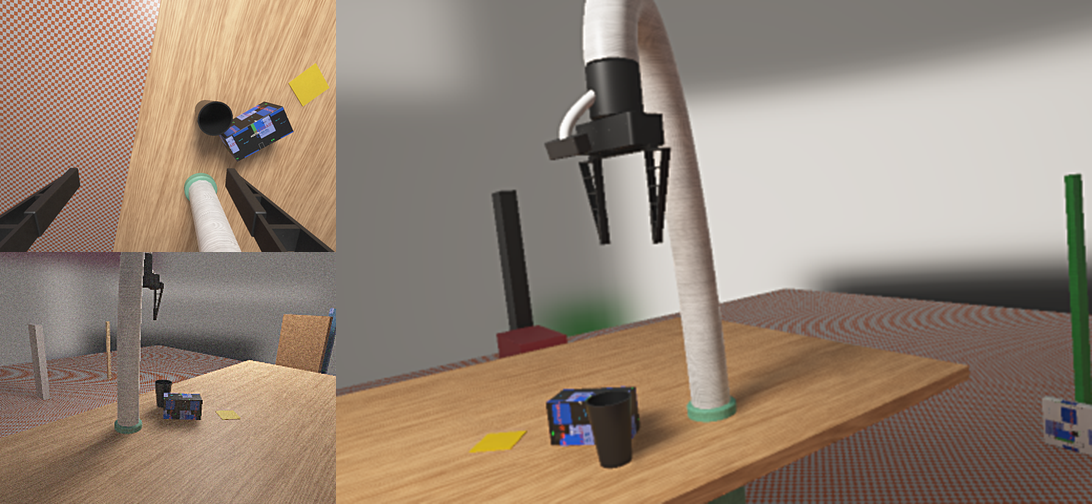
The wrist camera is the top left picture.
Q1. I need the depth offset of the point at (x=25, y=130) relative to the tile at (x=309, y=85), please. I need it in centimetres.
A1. 81.4

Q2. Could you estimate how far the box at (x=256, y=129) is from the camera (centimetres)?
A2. 39.4

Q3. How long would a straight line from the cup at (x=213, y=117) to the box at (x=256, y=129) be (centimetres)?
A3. 9.8

